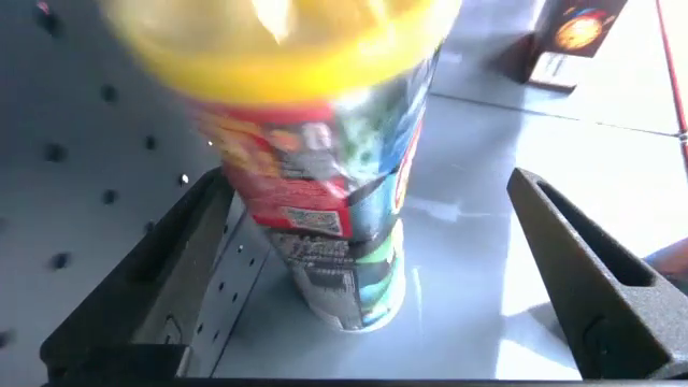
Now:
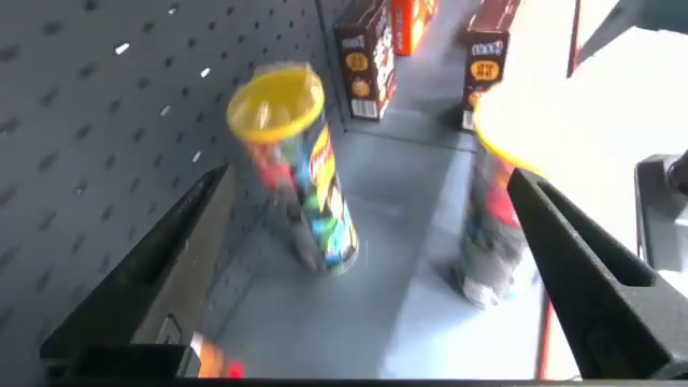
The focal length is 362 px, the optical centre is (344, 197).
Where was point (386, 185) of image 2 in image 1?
[428, 168]
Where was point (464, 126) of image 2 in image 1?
[537, 77]
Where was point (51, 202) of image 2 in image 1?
out of view
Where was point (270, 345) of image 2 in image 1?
out of view
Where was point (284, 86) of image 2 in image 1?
out of view
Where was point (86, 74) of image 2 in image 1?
out of view
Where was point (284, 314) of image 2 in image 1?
out of view
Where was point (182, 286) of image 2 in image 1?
on the gripper
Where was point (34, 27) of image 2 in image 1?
out of view
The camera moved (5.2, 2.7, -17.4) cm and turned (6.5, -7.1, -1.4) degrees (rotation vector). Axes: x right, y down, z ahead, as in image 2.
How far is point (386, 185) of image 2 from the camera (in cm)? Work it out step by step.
Match in image 1: (428, 168)
Lens distortion: small
Corrected for the turn = (428, 168) rotated by (-6.5, 7.1, 1.4) degrees = (477, 212)
Shift in x = 477 - 386 = 91 px
Pixels from centre = 477 - 344 = 133 px
Depth = (focal length * move right - pixels from centre * move ahead) / shift = (362 * 5.2 - 133 * (-17.4)) / 91 = (1882.4 - (-2314.2)) / 91 = 4196.6 / 91 = 46.1 cm
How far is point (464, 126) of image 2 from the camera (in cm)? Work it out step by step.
Match in image 1: (537, 77)
Lens distortion: small
Corrected for the turn = (537, 77) rotated by (-6.5, 7.1, 1.4) degrees = (594, 119)
Shift in x = 594 - 464 = 130 px
Pixels from centre = 594 - 344 = 250 px
Depth = (focal length * move right - pixels from centre * move ahead) / shift = (362 * 5.2 - 250 * (-17.4)) / 130 = (1882.4 - (-4350)) / 130 = 6232.4 / 130 = 47.9 cm
